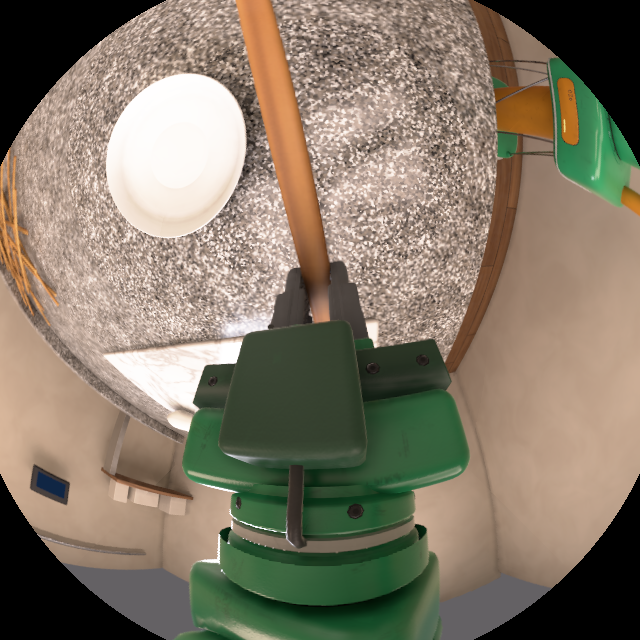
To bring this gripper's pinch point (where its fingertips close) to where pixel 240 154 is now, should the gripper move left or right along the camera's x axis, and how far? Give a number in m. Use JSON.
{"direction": "left", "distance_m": 0.102}

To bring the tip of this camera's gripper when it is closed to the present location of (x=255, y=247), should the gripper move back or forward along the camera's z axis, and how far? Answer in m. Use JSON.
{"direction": "forward", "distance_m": 0.188}

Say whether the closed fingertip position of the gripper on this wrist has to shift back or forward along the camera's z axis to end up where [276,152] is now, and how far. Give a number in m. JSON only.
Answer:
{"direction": "back", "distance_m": 0.069}

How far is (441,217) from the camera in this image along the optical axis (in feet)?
0.986

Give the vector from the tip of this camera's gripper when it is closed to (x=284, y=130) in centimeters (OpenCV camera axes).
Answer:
(-1.8, -6.8, -7.7)

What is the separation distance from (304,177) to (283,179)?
0.038ft

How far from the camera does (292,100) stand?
6.7 centimetres

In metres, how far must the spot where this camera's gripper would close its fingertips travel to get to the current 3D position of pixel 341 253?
0.223

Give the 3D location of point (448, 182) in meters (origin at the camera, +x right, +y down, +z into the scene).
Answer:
(0.210, -0.225, 0.255)

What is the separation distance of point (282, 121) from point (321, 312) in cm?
12.9

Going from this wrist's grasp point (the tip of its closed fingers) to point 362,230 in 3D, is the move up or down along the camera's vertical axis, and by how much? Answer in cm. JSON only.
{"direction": "up", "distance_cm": 11.8}

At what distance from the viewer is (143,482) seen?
46.04 inches

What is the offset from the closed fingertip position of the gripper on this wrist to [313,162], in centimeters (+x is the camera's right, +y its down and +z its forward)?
(-0.9, -19.6, 9.3)

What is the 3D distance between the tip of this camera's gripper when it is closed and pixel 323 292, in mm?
14

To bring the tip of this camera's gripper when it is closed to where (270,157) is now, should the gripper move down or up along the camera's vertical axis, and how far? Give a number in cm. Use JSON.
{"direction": "up", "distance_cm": 20.4}

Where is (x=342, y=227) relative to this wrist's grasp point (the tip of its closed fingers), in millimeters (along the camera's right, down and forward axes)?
(37, -121, 168)

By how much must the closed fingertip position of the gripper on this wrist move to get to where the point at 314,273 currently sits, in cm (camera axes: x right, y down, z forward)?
(-0.3, -0.1, -1.9)

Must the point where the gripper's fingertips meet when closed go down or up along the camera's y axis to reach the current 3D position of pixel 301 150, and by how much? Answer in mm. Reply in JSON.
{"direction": "up", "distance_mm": 59}

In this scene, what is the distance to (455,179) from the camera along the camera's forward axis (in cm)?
24.9
